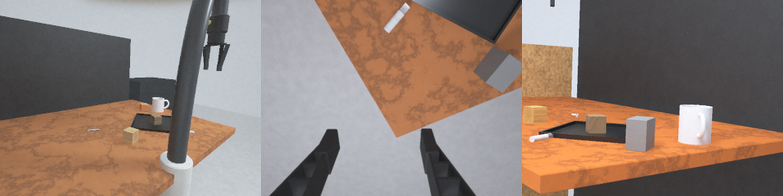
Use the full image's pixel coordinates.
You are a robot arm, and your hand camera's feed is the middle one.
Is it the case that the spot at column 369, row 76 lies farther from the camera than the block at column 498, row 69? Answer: Yes
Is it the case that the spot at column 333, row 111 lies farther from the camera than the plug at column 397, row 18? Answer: Yes
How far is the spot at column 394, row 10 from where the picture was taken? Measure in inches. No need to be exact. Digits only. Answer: 14
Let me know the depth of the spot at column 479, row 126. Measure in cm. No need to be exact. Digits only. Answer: 159
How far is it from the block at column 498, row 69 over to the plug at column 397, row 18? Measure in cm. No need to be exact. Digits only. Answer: 20
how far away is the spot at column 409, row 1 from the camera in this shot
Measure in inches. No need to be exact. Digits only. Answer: 14
